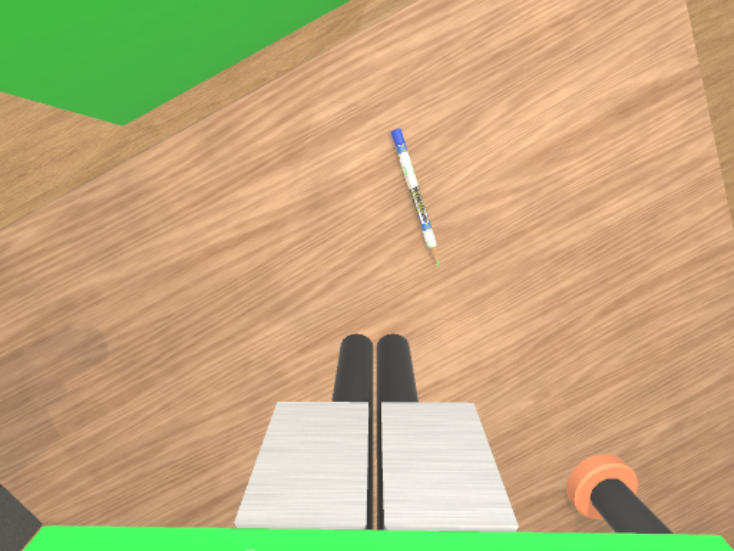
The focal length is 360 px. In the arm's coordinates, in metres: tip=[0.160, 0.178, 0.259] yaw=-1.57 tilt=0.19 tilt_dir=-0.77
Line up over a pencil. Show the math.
Pencil: at (415, 191)
Going straight down, the gripper lands at: (340, 236)
Gap right in the picture ≈ 0.075 m
Gap up in the picture ≈ 0.044 m
Picture right, in the arm's axes = (cos(yaw), sin(yaw)) = (cos(-1.57), sin(-1.57)) = (0.001, -1.000)
Picture up, in the arm's axes = (-sin(yaw), cos(yaw)) = (1.000, 0.001)
Move = gap right · picture right + gap up · picture up = 0.075 · (0.001, -1.000) + 0.044 · (1.000, 0.001) = (0.044, -0.075) m
Goal = tip + move = (0.160, 0.178) + (0.044, -0.075) = (0.204, 0.103) m
Length of the move = √(0.044² + (-0.075)²) = 0.087 m
Lined up before the move (within 0.02 m)? 0.087 ≥ 0.02, so no
